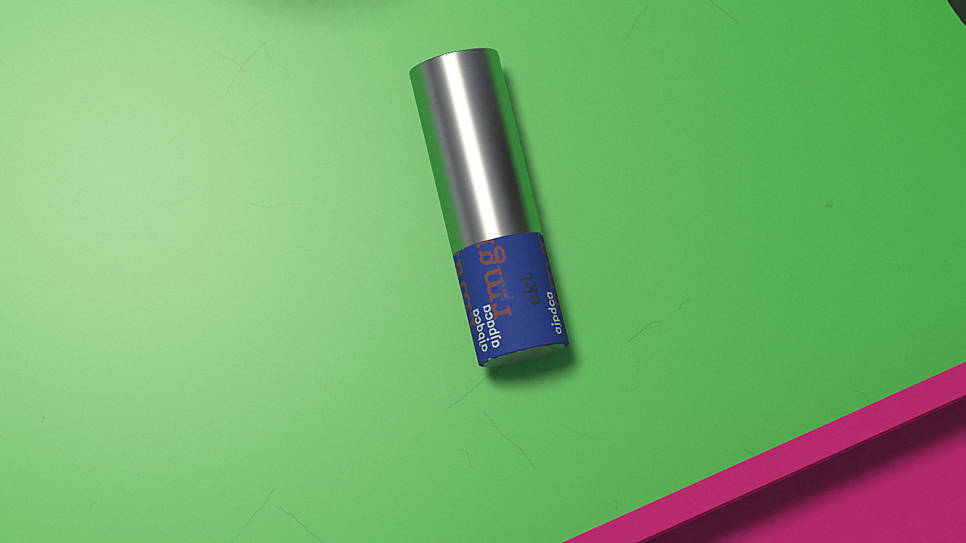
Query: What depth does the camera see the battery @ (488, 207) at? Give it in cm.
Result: That's 62.1 cm.
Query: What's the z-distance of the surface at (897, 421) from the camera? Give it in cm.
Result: Roughly 61.0 cm from the viewpoint.
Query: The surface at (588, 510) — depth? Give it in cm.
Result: About 63.2 cm.
